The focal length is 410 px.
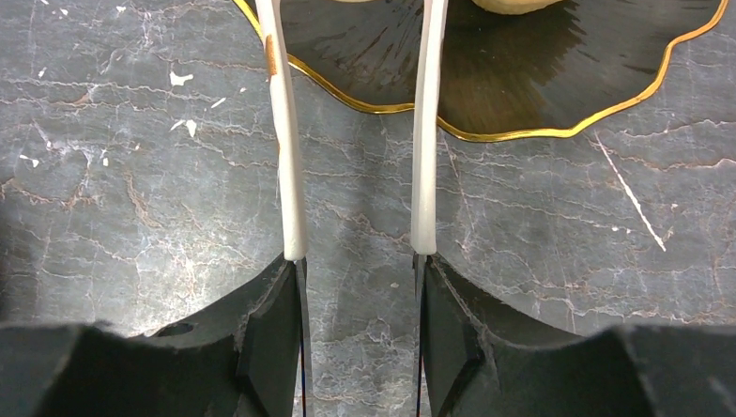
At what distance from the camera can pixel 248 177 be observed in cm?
19.2

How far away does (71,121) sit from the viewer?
18.9 cm

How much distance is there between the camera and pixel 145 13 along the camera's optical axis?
19.8 cm

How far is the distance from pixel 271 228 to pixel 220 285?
35 mm

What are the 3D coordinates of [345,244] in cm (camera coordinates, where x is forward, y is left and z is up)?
(19.2, 1.1, -1.7)

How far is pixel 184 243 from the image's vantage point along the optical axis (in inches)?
7.35

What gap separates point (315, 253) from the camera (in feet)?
0.63

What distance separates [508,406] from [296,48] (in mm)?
150

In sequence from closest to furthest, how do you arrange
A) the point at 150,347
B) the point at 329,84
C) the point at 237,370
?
the point at 150,347 → the point at 237,370 → the point at 329,84

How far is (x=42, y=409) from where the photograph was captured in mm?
32

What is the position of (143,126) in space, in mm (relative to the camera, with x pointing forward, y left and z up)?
(191, 107, 39)

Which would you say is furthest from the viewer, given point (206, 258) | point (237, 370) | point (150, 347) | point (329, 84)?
point (206, 258)

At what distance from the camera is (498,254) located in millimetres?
197

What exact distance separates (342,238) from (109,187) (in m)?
0.11

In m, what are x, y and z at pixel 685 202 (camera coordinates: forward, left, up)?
(0.207, -0.163, 0.003)

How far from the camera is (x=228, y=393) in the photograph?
65 mm

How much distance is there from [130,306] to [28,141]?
9.2cm

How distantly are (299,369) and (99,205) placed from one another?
0.12 meters

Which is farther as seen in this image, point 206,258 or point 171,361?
point 206,258

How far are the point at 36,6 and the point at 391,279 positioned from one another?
0.22m

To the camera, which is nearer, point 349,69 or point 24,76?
point 349,69

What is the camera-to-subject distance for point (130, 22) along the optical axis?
197mm

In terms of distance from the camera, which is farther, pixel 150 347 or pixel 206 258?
pixel 206 258
